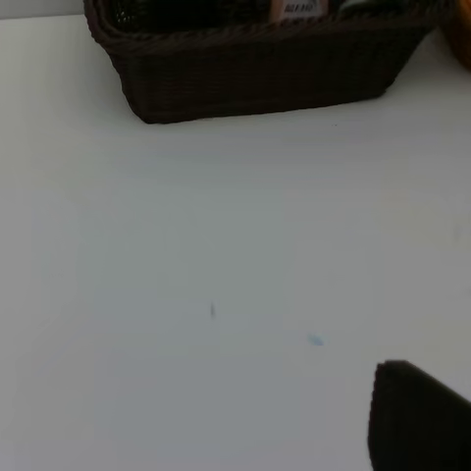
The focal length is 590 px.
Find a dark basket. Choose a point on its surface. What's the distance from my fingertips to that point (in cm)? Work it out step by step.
Where the fingertips would meet: at (178, 384), depth ≈ 12.4 cm
Dark basket: at (255, 64), depth ≈ 48.6 cm
Ahead = object depth - fingertip depth = 48.6 - 12.4 = 36.2 cm
Right of the fingertips ≈ 7.2 cm
Down from the fingertips ≈ -17.2 cm
Total distance = sqrt(ahead^2 + right^2 + down^2) = sqrt(36.2^2 + 7.2^2 + (-17.2)^2) = 40.7 cm
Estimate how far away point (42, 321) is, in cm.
41.6
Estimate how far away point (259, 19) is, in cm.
59.0
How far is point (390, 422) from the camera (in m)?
0.113
